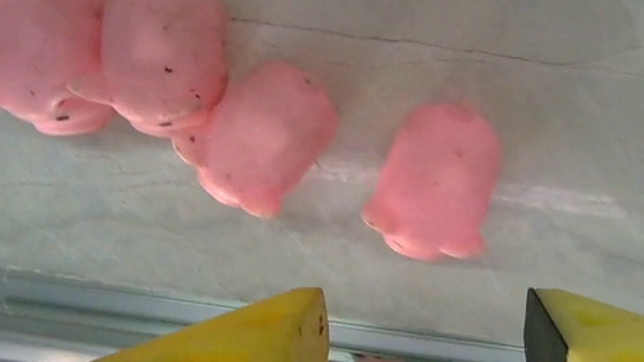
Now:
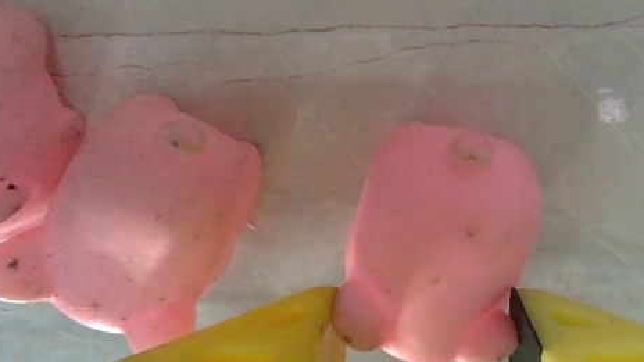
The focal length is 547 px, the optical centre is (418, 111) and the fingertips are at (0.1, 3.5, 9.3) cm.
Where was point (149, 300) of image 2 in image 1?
[260, 180]
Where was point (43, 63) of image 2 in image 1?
[222, 31]
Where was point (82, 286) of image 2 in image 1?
[224, 162]
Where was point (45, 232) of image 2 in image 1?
[208, 126]
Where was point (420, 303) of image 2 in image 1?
[424, 199]
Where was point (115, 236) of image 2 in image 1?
[255, 132]
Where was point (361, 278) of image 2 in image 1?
[388, 186]
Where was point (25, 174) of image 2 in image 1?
[203, 92]
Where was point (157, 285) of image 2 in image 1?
[269, 170]
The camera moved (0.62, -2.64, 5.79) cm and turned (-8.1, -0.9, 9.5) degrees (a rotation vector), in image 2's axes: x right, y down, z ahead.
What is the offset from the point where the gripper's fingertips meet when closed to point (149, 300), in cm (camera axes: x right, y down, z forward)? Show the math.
Same point in image 1: (260, 180)
Lens distortion: small
With the camera's turn undone = (260, 180) rotated by (8.1, 0.9, -9.5) degrees = (278, 127)
Shift in y = 127 − 300 = -173 px
Pixels from centre = 127 − 111 = 16 px
Depth = (focal length × move down − pixels from centre × move ahead) / shift = (547 × (-2.64) − 16 × 5.79) / (-173) = (-1444.08 − 92.64) / (-173) = -1536.72 / (-173) = 8.9 cm
Right of the camera = (x − centre x) × depth / focal length = (149 − 418) × 8.9 / 547 = -4.4 cm
Down from the camera = (y − centre y) × depth / focal length = (300 − 111) × 8.9 / 547 = 3.1 cm
Offset = (right, down, depth) − fingertips = (-4.4, 3.1, 8.9) − (0.1, 3.5, 9.3) = (-4.5, -0.4, -0.4) cm
Between the fingers? maybe
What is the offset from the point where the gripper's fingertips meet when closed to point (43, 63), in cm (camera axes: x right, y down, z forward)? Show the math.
Same point in image 1: (222, 31)
Lens distortion: small
With the camera's turn undone = (222, 31) rotated by (8.1, 0.9, -9.5) degrees = (209, -15)
Shift in x = 209 − 43 = 166 px
Pixels from centre = 209 − 418 = -209 px
Depth = (focal length × move right − pixels from centre × move ahead) / shift = (547 × 0.62 − (-209) × 5.79) / 166 = (339.14 − (-1210.11)) / 166 = 1549.25 / 166 = 9.3 cm
Right of the camera = (x − centre x) × depth / focal length = (43 − 418) × 9.3 / 547 = -6.4 cm
Down from the camera = (y − centre y) × depth / focal length = (63 − 111) × 9.3 / 547 = -0.8 cm
Offset = (right, down, depth) − fingertips = (-6.4, -0.8, 9.3) − (0.1, 3.5, 9.3) = (-6.5, -4.3, 0.0) cm
Between the fingers? no
